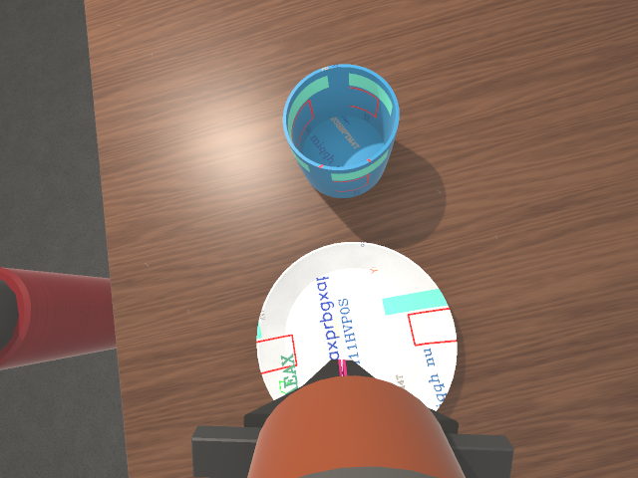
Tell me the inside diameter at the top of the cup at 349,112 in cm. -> roughly 7.6 cm
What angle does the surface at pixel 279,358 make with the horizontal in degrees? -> roughly 28°
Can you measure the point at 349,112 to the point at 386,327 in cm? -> roughly 18.3 cm
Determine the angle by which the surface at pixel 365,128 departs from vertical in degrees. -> roughly 89°
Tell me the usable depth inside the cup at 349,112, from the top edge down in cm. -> roughly 6.0 cm
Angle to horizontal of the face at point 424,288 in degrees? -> roughly 30°
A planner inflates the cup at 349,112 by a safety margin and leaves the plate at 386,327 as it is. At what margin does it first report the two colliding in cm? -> roughly 4.0 cm
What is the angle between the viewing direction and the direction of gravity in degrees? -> roughly 13°
